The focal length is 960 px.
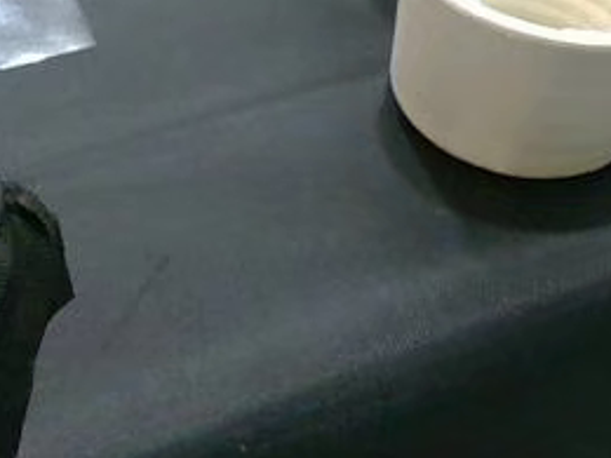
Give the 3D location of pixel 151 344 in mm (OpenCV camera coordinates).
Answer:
(-26, 19, 160)

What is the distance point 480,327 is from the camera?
17.9 centimetres

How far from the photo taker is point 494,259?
18.4 centimetres

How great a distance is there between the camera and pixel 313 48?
0.225 metres

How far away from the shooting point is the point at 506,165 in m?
0.200

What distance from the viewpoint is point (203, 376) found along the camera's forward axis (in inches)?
6.21

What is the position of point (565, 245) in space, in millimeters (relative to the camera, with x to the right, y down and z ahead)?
(51, 3, 188)

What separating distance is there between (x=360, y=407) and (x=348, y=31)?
0.321ft

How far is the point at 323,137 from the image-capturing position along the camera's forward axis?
0.669 feet

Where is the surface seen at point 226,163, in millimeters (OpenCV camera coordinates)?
(-17, -14, 197)

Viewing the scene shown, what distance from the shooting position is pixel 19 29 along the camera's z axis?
0.225 m

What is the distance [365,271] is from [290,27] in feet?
0.255

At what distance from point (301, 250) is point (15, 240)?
0.092 metres

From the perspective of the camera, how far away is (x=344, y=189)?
0.194 m

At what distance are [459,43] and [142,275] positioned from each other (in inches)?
3.02

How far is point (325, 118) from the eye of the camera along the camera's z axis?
0.683 ft

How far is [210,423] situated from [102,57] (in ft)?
0.319
